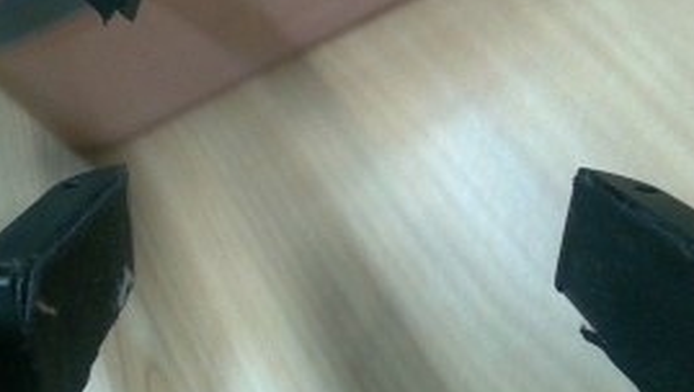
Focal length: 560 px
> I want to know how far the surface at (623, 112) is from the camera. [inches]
8.4in
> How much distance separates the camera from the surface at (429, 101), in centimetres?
22.4cm
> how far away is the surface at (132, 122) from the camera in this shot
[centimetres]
22.2cm
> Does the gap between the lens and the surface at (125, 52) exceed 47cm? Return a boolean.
false
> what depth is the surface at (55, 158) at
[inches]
9.1in
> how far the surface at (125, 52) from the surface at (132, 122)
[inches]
1.6in
